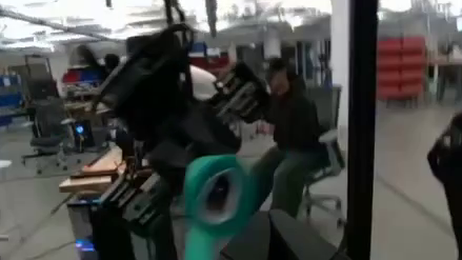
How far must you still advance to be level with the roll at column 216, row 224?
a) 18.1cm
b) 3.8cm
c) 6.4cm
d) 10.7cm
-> d
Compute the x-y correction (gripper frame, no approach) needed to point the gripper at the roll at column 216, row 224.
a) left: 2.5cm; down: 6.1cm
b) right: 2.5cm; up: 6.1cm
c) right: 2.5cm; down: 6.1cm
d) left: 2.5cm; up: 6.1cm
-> a
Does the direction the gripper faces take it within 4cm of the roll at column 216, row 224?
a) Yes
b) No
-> b
